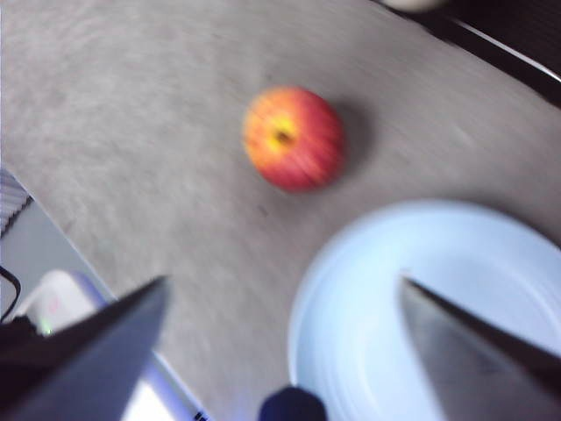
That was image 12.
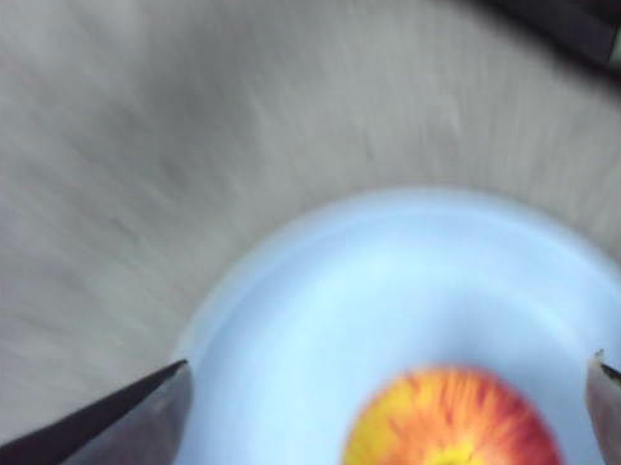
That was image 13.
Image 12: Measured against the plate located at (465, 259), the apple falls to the left in the image.
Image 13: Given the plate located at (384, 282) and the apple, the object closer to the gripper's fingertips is the apple.
